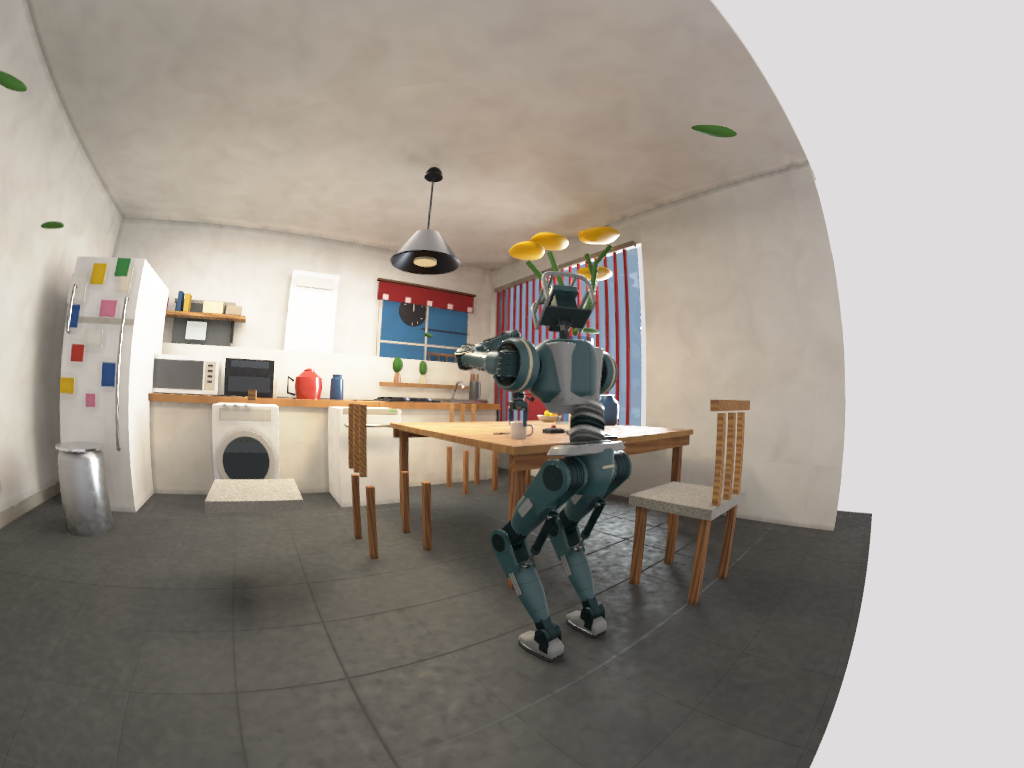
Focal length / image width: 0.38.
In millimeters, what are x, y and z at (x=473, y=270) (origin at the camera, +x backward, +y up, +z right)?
(-5636, 1706, -579)

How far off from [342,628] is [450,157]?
128.92 inches

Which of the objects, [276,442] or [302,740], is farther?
[276,442]

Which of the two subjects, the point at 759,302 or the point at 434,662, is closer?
the point at 434,662

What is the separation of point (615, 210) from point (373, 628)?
4.03 metres

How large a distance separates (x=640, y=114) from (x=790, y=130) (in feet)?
3.87

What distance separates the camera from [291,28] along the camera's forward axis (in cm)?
123.2

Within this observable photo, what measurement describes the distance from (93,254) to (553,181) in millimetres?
4807

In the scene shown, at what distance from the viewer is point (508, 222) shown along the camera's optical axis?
4.09 m

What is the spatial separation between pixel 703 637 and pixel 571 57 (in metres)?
3.01

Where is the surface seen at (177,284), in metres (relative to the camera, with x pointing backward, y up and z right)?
(-3.162, 1.138, -3.826)

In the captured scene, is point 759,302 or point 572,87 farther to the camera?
point 759,302

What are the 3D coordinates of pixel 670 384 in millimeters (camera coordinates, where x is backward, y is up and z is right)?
(-3379, -5, 1465)

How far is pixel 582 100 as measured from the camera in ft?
6.80

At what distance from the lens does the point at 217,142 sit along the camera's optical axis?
2046 millimetres

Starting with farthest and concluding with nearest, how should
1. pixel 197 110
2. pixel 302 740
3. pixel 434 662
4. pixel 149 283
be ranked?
pixel 149 283
pixel 197 110
pixel 434 662
pixel 302 740

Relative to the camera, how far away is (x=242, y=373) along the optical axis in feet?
9.93

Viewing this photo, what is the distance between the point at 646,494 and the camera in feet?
5.97

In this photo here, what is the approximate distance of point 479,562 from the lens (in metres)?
2.12

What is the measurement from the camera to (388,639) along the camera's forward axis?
1.25 m

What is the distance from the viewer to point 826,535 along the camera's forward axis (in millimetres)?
2003

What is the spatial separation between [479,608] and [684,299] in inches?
119.30

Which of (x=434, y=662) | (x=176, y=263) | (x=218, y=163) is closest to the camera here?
(x=434, y=662)
